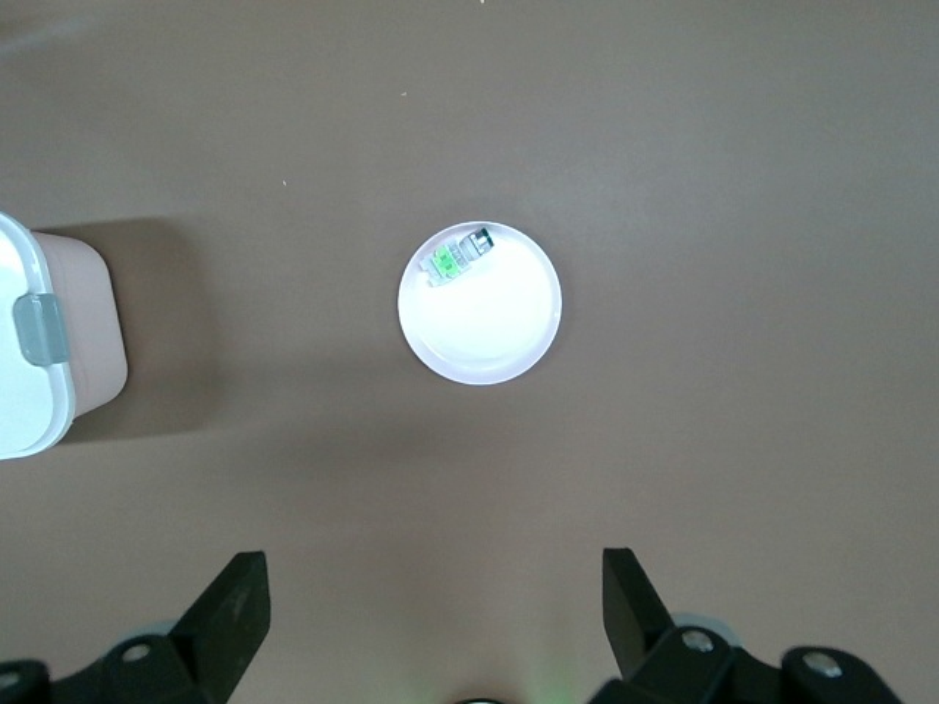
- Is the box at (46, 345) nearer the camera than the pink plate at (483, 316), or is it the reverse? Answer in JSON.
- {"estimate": "box"}
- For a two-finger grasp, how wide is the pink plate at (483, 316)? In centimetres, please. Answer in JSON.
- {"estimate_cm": 18.7}
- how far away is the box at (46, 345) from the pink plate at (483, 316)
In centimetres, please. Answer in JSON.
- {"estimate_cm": 43.2}
